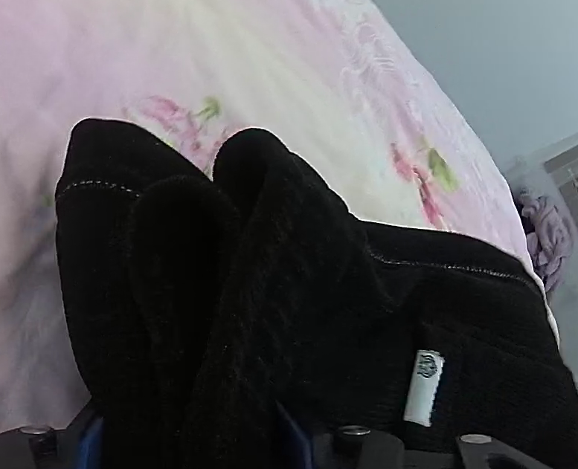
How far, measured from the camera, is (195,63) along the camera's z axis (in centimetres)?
34.1

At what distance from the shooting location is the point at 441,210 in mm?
594

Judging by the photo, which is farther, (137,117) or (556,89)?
(556,89)

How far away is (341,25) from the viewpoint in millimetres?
595

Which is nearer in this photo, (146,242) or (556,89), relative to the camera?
(146,242)

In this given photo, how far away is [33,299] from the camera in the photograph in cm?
19.5

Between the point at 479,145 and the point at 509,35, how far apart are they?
111.2 cm

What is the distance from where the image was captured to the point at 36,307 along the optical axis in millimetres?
195

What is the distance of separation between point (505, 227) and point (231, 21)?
0.555m

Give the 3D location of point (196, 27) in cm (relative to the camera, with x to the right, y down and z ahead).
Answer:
(-5.9, -14.3, 35.8)

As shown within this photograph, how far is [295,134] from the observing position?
406 mm

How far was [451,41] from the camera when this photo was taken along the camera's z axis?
1827 mm

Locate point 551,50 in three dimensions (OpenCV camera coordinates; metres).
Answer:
(0.978, -0.673, 1.788)

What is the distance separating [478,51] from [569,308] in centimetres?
151.6

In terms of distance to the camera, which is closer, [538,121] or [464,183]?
[464,183]

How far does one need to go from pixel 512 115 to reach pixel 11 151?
2.106 m

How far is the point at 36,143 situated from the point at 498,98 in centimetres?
202.8

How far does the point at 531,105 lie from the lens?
196.7 centimetres

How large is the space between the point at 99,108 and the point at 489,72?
6.294 feet

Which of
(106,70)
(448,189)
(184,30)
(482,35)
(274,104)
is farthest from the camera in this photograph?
(482,35)

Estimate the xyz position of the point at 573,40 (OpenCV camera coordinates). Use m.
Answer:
(1.058, -0.709, 1.741)

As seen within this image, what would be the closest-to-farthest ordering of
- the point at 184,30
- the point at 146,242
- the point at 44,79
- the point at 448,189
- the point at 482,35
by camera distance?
the point at 146,242, the point at 44,79, the point at 184,30, the point at 448,189, the point at 482,35

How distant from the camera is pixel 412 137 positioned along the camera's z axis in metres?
0.609
